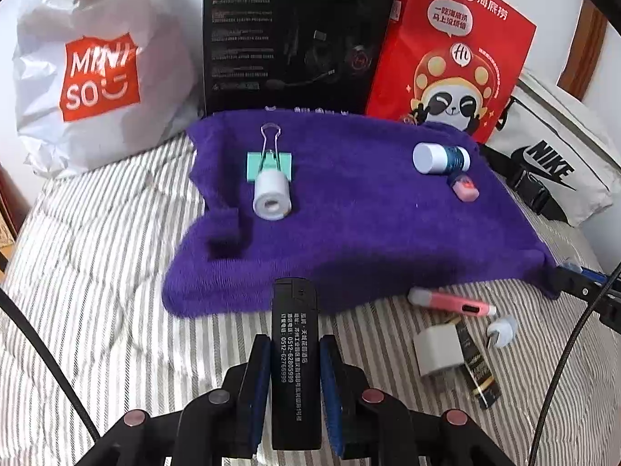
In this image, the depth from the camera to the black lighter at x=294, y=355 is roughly 11.3 cm.
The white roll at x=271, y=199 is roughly 2.7 cm across.
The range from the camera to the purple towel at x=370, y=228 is 23.2 cm.
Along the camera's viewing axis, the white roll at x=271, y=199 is 20.9 cm out.
